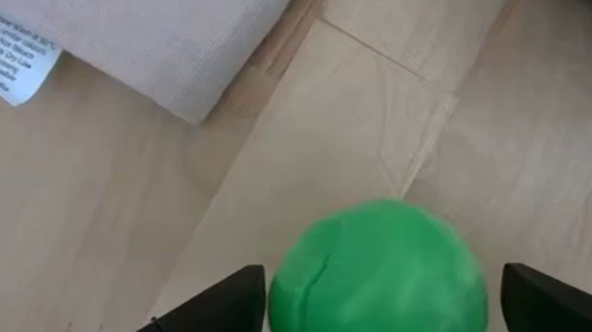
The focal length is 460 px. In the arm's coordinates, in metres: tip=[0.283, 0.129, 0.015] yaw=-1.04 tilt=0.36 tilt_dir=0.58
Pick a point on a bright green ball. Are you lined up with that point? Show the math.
Bright green ball: at (377, 308)
Spot straight below the gripper: (381, 280)
Gap right in the image ≈ -0.002 m
Gap up in the image ≈ 0.000 m
Image right, in the arm's axes = (cos(yaw), sin(yaw)) = (cos(-1.04), sin(-1.04)) = (0.506, -0.862)
Image up, in the arm's axes = (-sin(yaw), cos(yaw)) = (0.862, 0.506)
Move = gap right × image right + gap up × image up = -0.002 × (0.506, -0.862) + 0.000 × (0.862, 0.506) = (-0.001, 0.002) m
New position = tip + move = (0.283, 0.129) + (-0.001, 0.002) = (0.282, 0.131) m
Distance to move = √((-0.001)² + 0.002²) = 0.002 m
Lined up (within 0.02 m)? 0.002 < 0.02, so yes
